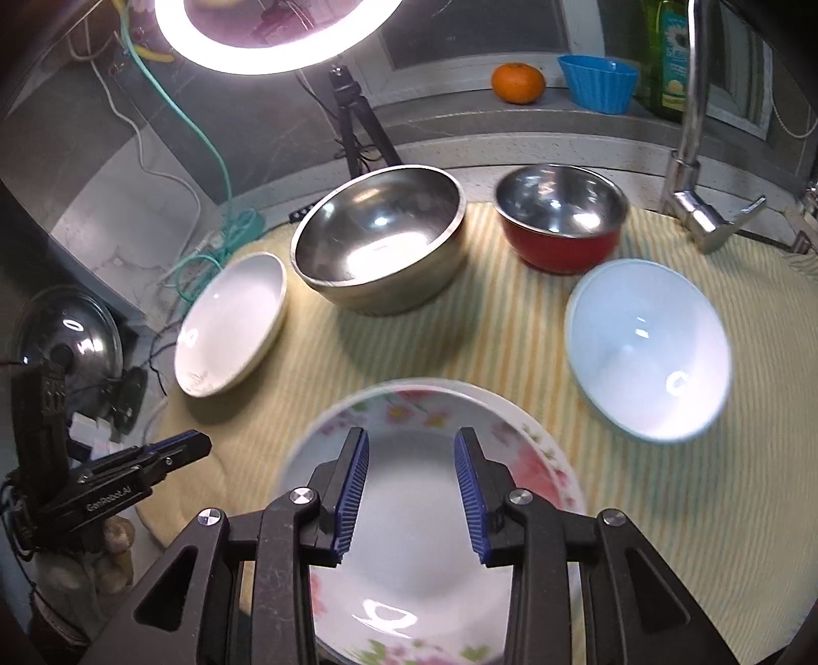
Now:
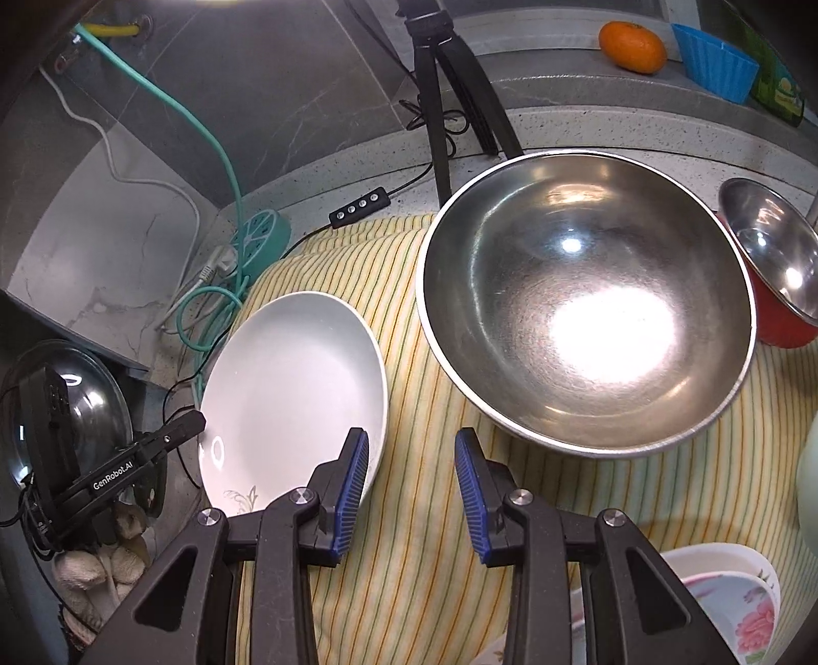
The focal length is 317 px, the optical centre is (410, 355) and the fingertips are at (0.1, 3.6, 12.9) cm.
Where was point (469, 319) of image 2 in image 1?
[324, 263]
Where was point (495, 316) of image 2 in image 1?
[337, 262]
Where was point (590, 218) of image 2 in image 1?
[391, 205]
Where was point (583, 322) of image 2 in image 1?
[375, 258]
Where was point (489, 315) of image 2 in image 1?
[331, 259]
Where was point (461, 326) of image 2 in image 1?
[315, 262]
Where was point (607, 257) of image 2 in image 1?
[399, 225]
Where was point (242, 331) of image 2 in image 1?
[216, 282]
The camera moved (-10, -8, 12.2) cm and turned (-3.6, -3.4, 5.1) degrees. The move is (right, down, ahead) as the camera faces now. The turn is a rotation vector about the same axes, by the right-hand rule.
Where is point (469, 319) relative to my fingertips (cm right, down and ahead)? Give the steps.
Match in image 1: (324, 263)
Lens distortion: too large to triangulate
Depth ≈ 13.5 cm
Right of the camera = (x − centre x) × depth ÷ focal length = (469 − 410) × 13.5 ÷ 317 = 2.5 cm
Down from the camera = (y − centre y) × depth ÷ focal length = (319 − 355) × 13.5 ÷ 317 = -1.5 cm
From the fingertips = (right, down, depth) − fingertips = (2.5, -1.5, 13.5) − (0.1, 3.6, 12.9) = (2.4, -5.1, 0.6) cm
Is that point where the fingertips would close? no
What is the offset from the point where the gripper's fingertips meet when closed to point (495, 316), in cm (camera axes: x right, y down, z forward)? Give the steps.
Match in image 1: (337, 262)
Lens distortion: too large to triangulate
Depth ≈ 13.9 cm
Right of the camera = (x − centre x) × depth ÷ focal length = (495 − 410) × 13.9 ÷ 317 = 3.7 cm
Down from the camera = (y − centre y) × depth ÷ focal length = (316 − 355) × 13.9 ÷ 317 = -1.7 cm
From the fingertips = (right, down, depth) − fingertips = (3.7, -1.7, 13.9) − (0.1, 3.6, 12.9) = (3.6, -5.3, 1.0) cm
Is that point where the fingertips would close? no
